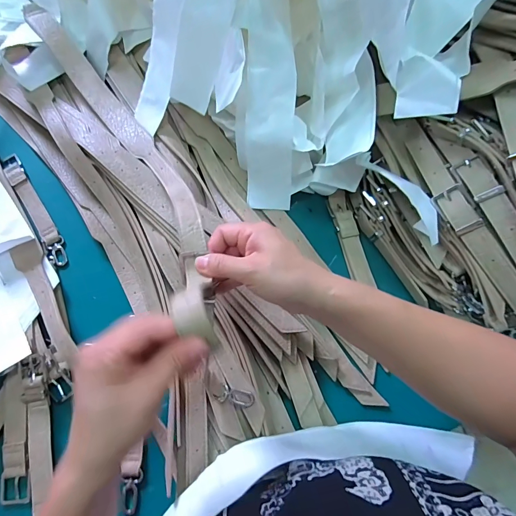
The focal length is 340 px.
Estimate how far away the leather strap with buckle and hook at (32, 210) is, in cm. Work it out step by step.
Opposite edges: (9, 156), (64, 267)
Real size ≈ 18.2 cm
Apparent size = √((64 - 9)² + (267 - 156)²) = 124 px
Depth = focal length · real size / apparent size = 340 · 18.2 / 124 = 49.9 cm
